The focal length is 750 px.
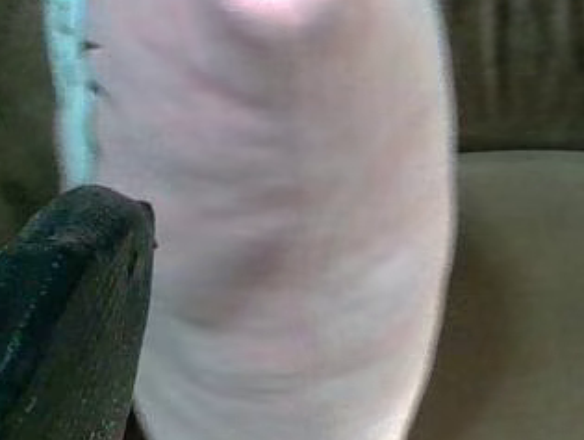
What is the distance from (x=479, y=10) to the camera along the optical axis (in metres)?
0.57

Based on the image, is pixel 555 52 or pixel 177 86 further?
pixel 555 52

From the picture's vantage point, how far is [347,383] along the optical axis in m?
0.30

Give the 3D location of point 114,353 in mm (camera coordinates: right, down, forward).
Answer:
(-20, 15, 88)

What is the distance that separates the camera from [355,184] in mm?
243

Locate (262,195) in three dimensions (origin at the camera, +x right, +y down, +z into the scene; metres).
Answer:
(-0.009, -0.008, 0.236)

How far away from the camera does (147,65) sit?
0.22m

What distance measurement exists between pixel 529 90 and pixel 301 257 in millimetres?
421

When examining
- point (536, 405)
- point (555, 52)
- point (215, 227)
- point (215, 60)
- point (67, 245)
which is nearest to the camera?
point (67, 245)

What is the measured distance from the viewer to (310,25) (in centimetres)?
19.2

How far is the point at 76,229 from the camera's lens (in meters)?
0.08

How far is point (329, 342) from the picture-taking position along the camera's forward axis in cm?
28.3

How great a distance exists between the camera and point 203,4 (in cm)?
19.3

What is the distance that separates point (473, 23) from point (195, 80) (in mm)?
420

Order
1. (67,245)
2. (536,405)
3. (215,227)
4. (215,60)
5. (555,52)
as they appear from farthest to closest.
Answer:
1. (555,52)
2. (536,405)
3. (215,227)
4. (215,60)
5. (67,245)

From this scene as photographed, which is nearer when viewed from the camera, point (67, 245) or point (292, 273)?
point (67, 245)

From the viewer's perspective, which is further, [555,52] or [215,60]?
[555,52]

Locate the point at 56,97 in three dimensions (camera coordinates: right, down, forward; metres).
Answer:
(-0.134, -0.071, 0.436)

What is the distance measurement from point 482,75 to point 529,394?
263mm

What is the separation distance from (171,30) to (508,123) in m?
0.48

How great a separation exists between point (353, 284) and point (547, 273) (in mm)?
310

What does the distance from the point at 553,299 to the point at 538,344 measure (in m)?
0.04

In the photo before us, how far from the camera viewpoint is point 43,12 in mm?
427
